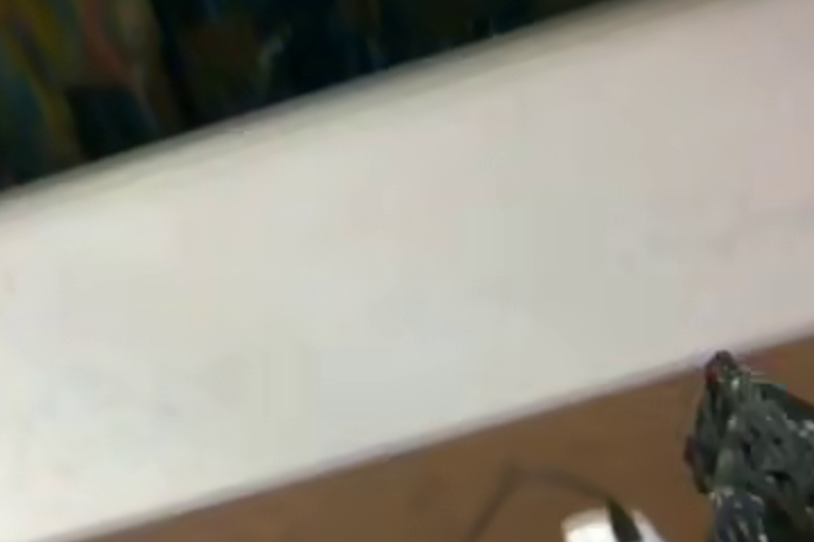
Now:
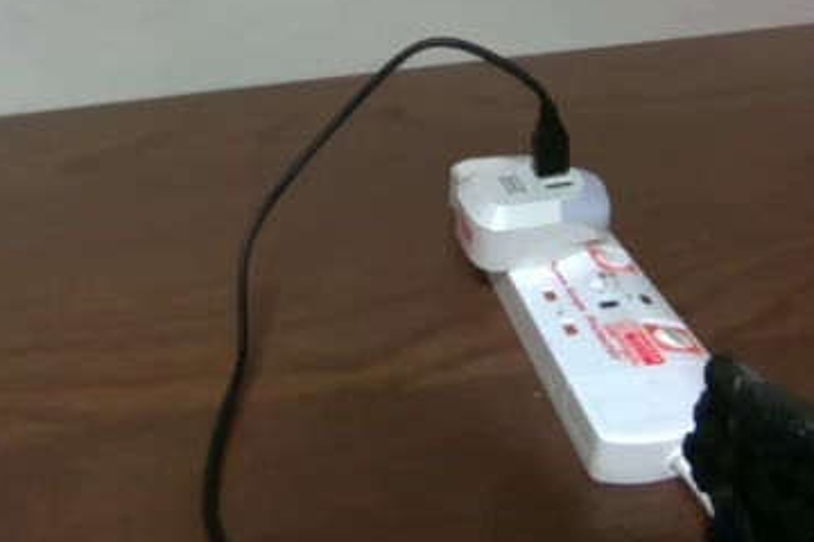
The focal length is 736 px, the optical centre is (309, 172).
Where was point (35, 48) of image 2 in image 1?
[234, 440]
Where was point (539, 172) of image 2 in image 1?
out of view
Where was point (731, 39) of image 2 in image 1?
[779, 344]
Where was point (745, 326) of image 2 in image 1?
out of view
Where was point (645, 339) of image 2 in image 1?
out of view
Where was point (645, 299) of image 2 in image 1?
out of view
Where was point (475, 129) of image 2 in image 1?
[580, 471]
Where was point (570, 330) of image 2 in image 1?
out of view
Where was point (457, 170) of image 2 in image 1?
[567, 531]
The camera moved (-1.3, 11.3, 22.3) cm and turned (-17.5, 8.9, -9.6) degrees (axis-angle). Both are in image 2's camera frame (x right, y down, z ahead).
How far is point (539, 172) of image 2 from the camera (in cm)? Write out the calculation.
Same point in image 1: out of view, so can't triangulate
Estimated depth ≈ 34.6 cm
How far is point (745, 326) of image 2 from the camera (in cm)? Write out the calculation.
Same point in image 1: out of view, so can't triangulate
Estimated depth ≈ 33.3 cm
